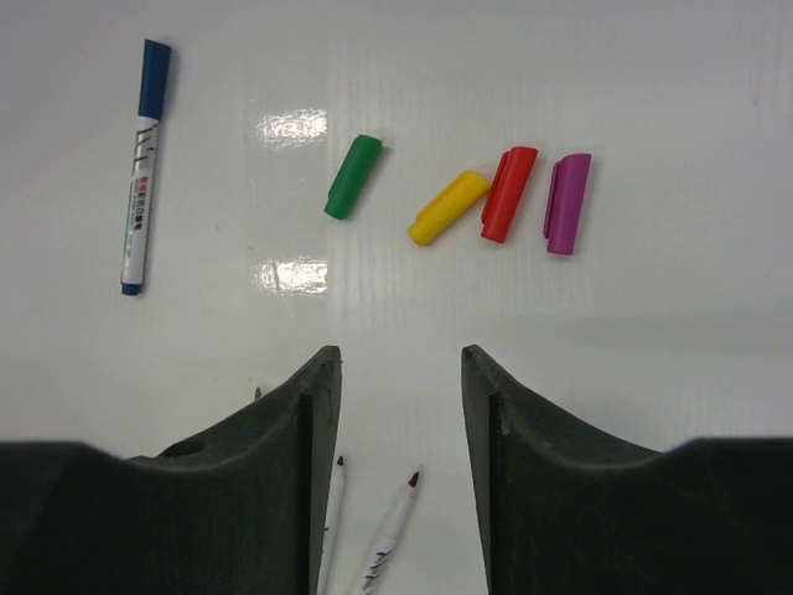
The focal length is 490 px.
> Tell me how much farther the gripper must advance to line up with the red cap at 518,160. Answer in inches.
3.7 inches.
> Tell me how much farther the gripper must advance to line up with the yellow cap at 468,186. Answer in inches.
3.6 inches.
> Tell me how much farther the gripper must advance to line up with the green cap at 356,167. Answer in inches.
4.4 inches.
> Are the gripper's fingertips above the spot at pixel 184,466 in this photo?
Yes.
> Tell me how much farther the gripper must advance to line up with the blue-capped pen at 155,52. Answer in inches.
7.3 inches.
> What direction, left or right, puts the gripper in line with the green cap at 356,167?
Left.
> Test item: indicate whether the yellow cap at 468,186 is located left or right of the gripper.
Right.
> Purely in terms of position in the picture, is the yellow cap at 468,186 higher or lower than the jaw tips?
Higher.
